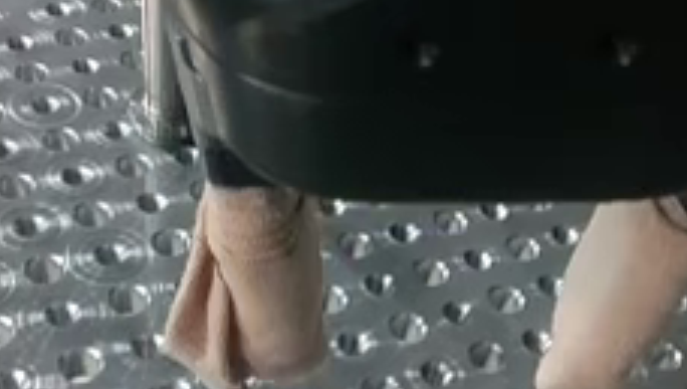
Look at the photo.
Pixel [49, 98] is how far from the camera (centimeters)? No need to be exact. Around 25 cm.
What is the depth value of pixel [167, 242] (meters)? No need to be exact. Estimated at 0.22 m.
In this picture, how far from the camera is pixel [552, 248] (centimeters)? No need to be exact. I'd estimate 24 cm.
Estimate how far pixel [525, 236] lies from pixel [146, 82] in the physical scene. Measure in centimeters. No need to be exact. roughly 11 cm
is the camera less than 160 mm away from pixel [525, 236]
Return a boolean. false
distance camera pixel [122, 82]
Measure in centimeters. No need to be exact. The camera is 26 cm from pixel [122, 82].
